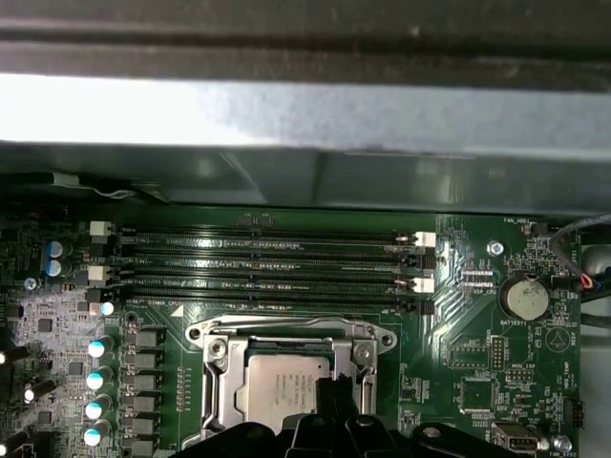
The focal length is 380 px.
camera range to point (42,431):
0.183 m
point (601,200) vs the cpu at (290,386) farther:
The cpu at (290,386)
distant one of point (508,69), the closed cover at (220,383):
The closed cover at (220,383)
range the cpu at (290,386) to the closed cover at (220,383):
0.034 m
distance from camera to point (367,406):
0.177 m
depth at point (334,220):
0.185 m
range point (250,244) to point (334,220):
0.043 m
